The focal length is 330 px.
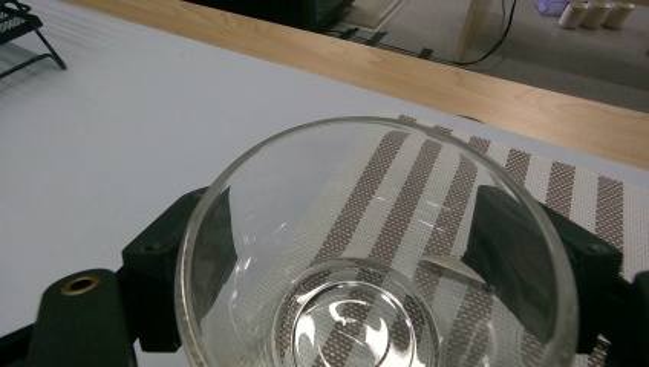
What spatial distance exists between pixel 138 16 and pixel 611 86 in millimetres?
1589

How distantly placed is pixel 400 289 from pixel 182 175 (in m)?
0.137

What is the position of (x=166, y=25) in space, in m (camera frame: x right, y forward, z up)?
(-0.168, 0.352, 0.168)

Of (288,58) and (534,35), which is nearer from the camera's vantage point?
(288,58)

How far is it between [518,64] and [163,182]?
1.549 meters

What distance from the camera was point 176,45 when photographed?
0.932 ft

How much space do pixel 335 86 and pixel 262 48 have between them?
0.387ft

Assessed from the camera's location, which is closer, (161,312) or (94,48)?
(161,312)

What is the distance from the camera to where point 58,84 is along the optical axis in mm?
254

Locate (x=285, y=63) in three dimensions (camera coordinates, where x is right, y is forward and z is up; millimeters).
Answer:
(-34, 298, 107)

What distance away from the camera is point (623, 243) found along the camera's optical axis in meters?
0.156

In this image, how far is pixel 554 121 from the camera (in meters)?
0.239

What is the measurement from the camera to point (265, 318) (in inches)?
4.52

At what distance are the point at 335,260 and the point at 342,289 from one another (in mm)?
12

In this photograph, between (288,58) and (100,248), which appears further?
(288,58)

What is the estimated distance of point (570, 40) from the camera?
1461 millimetres

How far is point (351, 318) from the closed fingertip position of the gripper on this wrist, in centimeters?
4.2

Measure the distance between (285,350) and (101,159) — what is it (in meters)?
0.169

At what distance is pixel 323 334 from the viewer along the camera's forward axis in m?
0.115

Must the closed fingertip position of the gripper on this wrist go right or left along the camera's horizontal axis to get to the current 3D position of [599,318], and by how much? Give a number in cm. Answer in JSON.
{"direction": "right", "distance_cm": 4.5}

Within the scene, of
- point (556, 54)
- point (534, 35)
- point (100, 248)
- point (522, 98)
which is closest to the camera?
point (100, 248)

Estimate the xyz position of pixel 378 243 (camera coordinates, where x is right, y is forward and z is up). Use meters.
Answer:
(0.022, 0.133, -0.024)

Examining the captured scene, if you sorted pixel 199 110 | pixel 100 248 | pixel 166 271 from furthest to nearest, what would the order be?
pixel 199 110
pixel 100 248
pixel 166 271

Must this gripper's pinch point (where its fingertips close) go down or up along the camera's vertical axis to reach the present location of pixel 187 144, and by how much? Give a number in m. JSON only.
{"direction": "up", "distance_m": 0.031}

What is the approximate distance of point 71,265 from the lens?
0.159 meters

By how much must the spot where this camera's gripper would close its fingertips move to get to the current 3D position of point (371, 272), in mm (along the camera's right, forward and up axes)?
(10, 17, -28)

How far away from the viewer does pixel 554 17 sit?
5.222ft
